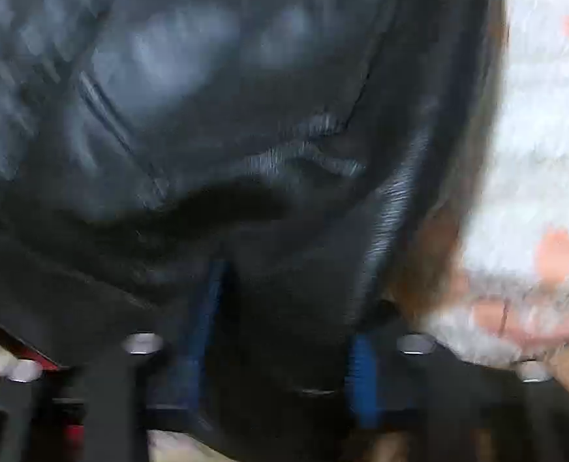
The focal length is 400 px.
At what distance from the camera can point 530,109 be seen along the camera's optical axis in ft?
0.42

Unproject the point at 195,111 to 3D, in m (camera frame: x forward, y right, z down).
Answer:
(0.152, -0.036, -0.047)

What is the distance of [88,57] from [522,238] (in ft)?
0.70

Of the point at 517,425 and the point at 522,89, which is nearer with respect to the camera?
the point at 517,425

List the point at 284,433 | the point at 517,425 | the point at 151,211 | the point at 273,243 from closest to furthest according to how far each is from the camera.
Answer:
the point at 517,425 → the point at 284,433 → the point at 273,243 → the point at 151,211

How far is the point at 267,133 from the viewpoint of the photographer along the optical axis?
13.8 cm

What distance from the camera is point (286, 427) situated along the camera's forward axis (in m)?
0.10

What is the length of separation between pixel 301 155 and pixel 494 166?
69 millimetres

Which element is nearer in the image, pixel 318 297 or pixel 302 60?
pixel 318 297

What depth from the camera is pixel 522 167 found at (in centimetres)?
12.3

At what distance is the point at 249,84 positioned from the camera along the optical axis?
150 millimetres

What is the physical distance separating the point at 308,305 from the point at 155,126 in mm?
100

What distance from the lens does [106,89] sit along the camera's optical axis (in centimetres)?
16.8

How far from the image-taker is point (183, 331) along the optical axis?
0.09m

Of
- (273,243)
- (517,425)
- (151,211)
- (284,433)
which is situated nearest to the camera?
(517,425)

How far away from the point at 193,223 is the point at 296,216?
4.0 centimetres

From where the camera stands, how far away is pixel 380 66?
0.426 feet

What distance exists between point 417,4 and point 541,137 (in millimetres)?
70

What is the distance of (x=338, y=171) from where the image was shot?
122mm

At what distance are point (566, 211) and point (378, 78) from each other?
8.1 cm

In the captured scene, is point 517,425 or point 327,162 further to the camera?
point 327,162

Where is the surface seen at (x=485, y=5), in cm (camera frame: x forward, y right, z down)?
(10.7, 6.9, -7.3)

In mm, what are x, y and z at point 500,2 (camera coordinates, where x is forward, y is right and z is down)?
(146, 104, -104)
